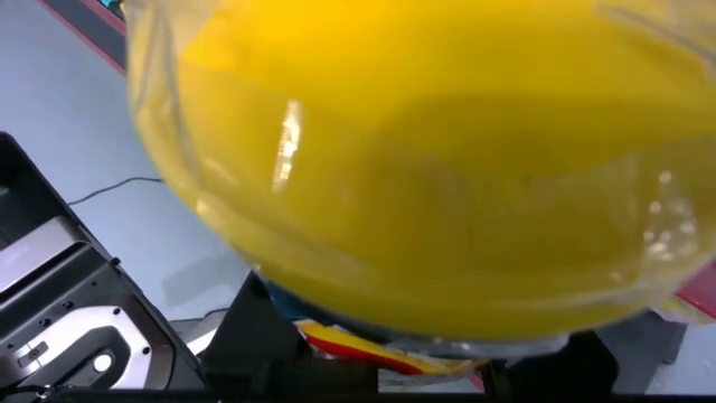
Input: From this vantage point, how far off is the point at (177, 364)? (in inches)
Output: Depth: 15.0in.
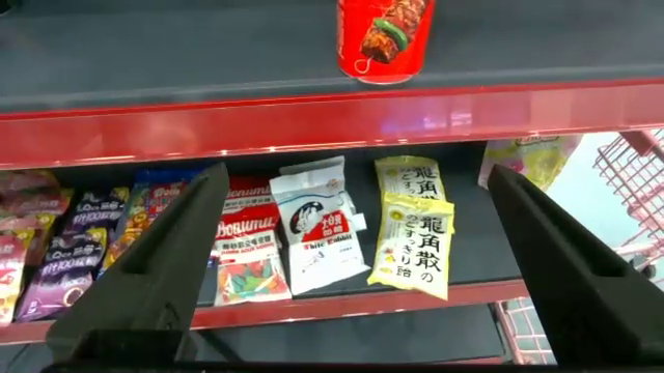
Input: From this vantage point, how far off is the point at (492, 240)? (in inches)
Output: Depth: 25.2in.
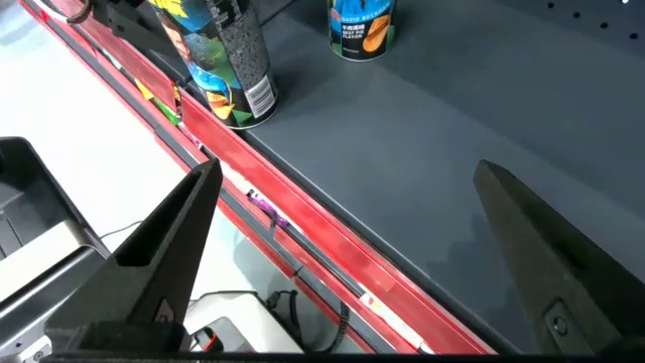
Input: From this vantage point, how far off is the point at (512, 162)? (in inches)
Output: Depth: 10.4in.
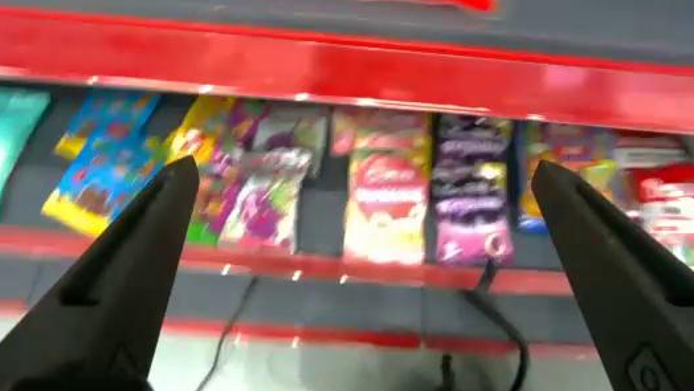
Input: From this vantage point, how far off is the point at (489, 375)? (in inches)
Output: Depth: 40.7in.
